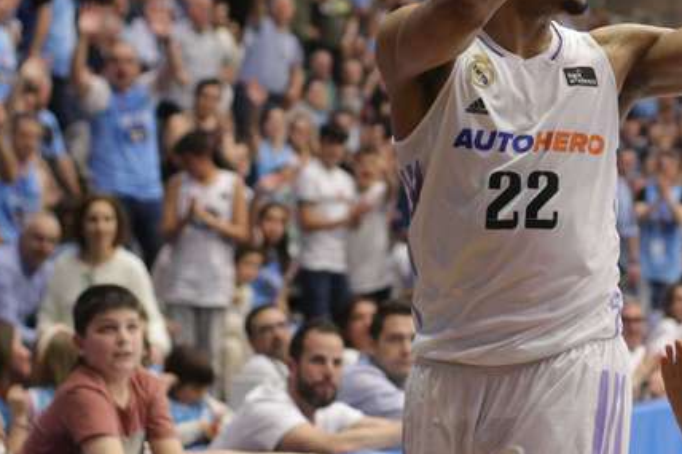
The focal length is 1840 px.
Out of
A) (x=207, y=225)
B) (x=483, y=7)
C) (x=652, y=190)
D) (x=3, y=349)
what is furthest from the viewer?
(x=652, y=190)

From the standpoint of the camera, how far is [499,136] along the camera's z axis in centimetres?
360

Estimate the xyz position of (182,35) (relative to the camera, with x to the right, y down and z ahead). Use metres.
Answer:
(-1.20, -1.44, 13.88)

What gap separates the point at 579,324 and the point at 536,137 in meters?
0.38

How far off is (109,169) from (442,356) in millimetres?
8277

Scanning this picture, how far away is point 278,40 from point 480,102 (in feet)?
37.2

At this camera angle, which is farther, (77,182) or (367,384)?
(77,182)

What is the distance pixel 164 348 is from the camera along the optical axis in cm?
926

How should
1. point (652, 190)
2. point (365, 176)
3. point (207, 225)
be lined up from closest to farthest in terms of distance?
point (207, 225) → point (365, 176) → point (652, 190)

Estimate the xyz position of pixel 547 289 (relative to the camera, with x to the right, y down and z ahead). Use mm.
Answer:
(408, 123, 3621)

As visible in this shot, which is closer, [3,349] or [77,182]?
[3,349]

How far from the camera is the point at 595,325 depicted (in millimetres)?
3669

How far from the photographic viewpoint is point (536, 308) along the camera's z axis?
3.61m

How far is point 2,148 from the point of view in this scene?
33.9ft

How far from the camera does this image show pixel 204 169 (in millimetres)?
10887

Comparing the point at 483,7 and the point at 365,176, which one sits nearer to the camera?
the point at 483,7

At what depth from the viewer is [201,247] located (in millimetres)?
10844

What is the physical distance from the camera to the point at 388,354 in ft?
27.8

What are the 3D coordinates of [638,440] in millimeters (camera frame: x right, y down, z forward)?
(1294, 930, 7994)

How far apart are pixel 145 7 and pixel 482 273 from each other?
11221 millimetres

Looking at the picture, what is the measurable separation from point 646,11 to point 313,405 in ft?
78.2

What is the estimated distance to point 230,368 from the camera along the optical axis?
1123cm

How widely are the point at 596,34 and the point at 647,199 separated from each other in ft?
48.4
